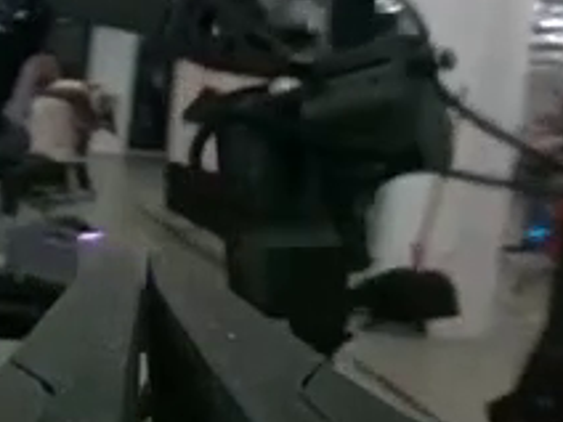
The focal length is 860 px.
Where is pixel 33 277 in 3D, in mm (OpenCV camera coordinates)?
(-335, 92, 1138)

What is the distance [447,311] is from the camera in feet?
1.71

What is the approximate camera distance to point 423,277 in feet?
1.69

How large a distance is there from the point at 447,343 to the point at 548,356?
12.381 ft

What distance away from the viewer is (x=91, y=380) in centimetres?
7.0

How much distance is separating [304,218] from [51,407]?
0.43m

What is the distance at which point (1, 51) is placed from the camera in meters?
0.63

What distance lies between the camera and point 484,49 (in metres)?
4.19

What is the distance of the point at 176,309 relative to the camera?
3.47 inches

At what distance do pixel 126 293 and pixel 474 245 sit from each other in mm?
4598

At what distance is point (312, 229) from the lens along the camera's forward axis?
0.48 metres

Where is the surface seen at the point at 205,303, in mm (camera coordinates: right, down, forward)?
(-8, 9, 90)

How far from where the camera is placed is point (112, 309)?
0.281 feet

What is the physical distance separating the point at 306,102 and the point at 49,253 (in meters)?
0.89

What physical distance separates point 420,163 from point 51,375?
0.42 meters

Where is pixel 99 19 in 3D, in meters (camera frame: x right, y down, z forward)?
(-0.122, -0.129, 0.568)

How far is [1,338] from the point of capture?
1107 millimetres
